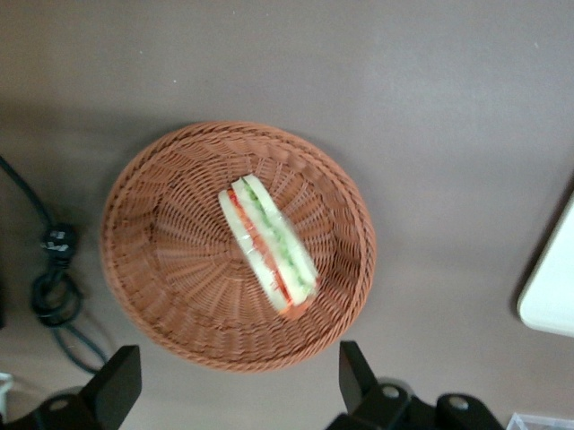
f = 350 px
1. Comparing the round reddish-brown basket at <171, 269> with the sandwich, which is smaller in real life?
sandwich
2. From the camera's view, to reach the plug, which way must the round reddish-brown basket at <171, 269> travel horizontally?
left
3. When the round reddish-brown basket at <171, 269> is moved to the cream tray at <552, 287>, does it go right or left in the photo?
right
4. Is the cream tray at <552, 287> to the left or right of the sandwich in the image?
right
